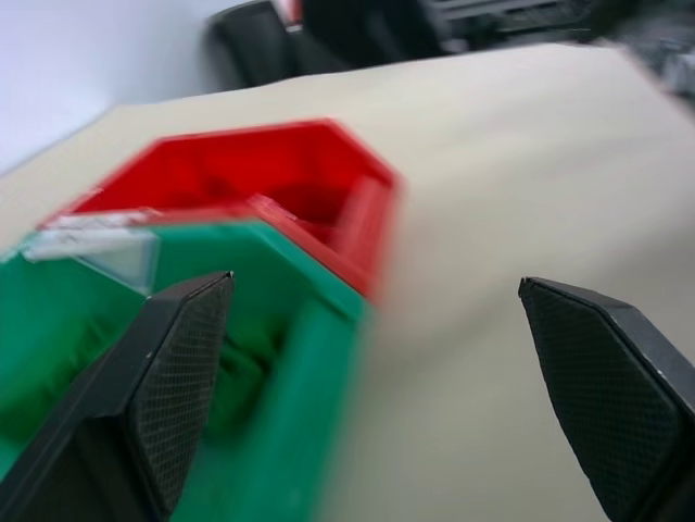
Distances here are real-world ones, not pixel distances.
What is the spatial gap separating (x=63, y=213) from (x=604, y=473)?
0.885 ft

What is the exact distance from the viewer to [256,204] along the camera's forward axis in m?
0.192

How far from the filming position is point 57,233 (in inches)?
8.54

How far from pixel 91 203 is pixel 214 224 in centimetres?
11.4

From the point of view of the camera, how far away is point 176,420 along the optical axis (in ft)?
0.221

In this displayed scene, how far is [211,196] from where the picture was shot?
33.7 centimetres

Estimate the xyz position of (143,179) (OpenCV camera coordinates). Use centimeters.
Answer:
(-14.2, -5.8, 29.9)

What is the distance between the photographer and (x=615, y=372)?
0.067 meters

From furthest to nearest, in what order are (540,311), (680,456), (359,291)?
(359,291) → (540,311) → (680,456)

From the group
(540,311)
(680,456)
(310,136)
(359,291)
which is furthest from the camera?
(310,136)

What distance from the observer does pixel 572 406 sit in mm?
79

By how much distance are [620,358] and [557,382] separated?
0.021 metres

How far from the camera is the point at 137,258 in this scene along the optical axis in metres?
0.213

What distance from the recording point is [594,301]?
0.248 feet

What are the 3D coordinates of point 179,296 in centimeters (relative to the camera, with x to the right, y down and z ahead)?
(-3.0, 0.6, 7.7)

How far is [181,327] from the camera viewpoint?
0.230 ft

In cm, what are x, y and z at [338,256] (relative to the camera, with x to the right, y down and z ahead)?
(-0.4, -0.3, 19.8)

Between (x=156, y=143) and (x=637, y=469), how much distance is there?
1.084ft

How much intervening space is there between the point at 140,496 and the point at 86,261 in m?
0.188

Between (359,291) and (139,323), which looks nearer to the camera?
(139,323)

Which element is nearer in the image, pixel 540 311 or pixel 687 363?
pixel 687 363

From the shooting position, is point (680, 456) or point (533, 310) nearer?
point (680, 456)
